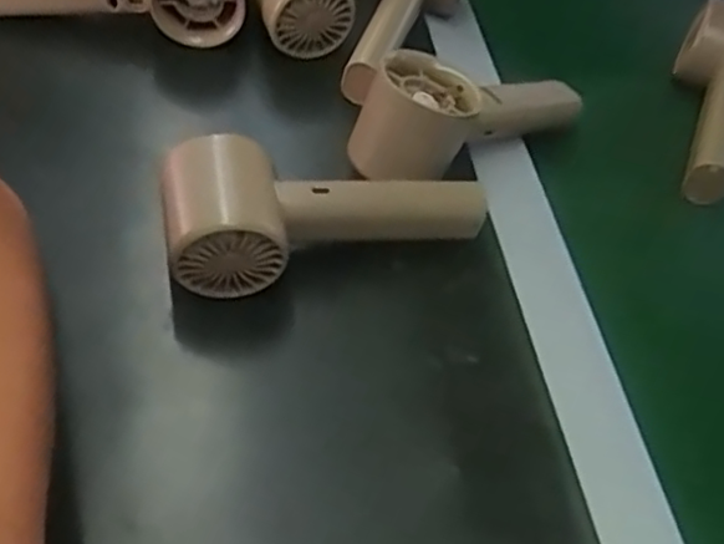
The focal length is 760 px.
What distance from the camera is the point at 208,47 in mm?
488

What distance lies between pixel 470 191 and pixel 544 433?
0.414 ft

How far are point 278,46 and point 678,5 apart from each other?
702mm

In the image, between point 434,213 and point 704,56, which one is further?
point 704,56

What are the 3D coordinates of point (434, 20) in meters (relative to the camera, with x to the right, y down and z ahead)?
(0.050, -0.174, 0.536)

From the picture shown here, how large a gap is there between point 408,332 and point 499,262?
0.232 feet

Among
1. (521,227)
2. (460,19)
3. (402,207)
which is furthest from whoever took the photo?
(460,19)

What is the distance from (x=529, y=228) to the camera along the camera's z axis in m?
0.427

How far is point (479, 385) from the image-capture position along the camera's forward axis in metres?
0.356

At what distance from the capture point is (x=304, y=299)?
1.227 ft

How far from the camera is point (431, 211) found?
38.4 cm

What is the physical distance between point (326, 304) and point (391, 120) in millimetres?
101

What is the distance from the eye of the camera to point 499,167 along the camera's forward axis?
0.445 meters

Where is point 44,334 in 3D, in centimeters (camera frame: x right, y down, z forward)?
(-11.2, 2.2, 26.2)

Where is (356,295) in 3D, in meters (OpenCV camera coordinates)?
(-0.003, 0.012, 0.375)

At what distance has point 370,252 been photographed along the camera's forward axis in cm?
38.8

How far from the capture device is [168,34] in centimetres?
48.7

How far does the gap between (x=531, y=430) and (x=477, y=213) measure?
11.5 cm

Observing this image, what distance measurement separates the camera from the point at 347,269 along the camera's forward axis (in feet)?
1.254

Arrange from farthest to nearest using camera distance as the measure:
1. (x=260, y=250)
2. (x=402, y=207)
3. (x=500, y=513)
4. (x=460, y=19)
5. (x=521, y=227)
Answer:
(x=460, y=19)
(x=521, y=227)
(x=402, y=207)
(x=260, y=250)
(x=500, y=513)

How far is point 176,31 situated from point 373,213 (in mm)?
209

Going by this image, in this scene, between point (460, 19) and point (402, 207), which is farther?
point (460, 19)

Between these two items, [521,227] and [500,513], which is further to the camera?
[521,227]
